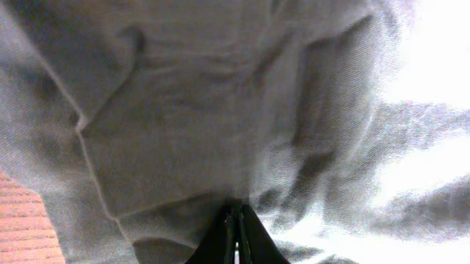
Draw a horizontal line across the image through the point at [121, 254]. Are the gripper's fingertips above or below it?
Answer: above
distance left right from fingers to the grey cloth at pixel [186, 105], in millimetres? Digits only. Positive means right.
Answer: -16
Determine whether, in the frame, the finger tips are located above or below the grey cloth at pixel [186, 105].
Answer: below
